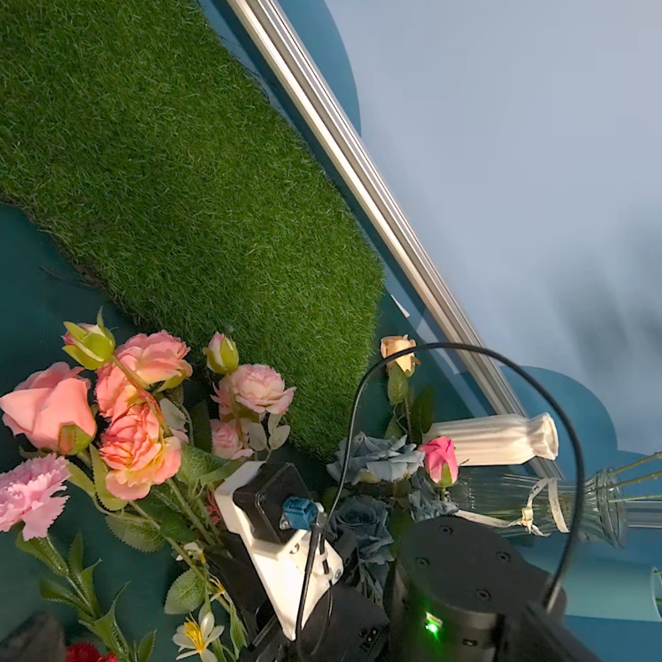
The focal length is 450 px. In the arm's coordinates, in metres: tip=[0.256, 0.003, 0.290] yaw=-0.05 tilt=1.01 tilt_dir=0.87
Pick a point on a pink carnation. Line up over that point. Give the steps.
Pink carnation: pixel (10, 499)
Where the gripper would land: (5, 536)
Error right in the picture ~ -0.002 m
Error up in the picture ~ 0.019 m
Picture right, in the arm's axes = (cos(yaw), sin(yaw)) = (cos(-0.05), sin(-0.05)) = (0.999, -0.050)
Picture up, in the arm's axes = (-sin(yaw), cos(yaw)) = (0.050, 0.999)
Move = error right * picture right + error up * picture up = -0.002 * (0.999, -0.050) + 0.019 * (0.050, 0.999) = (-0.001, 0.019) m
New position = tip + move = (0.256, 0.003) + (-0.001, 0.019) = (0.255, 0.022) m
Distance to move = sqrt((-0.001)**2 + 0.019**2) = 0.019 m
Lined up before moving (within 0.02 m)? 0.019 < 0.02, so yes
